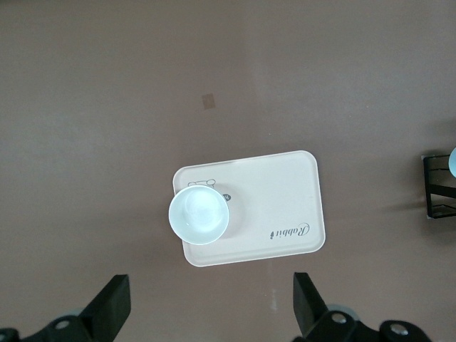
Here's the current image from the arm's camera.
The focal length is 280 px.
What's the distance between the tray located at (271,192) and the white bowl located at (198,213), in m?
approx. 0.161 m

Judging by the image, how wide do you think the white bowl located at (198,213) is, in m?
approx. 0.117 m

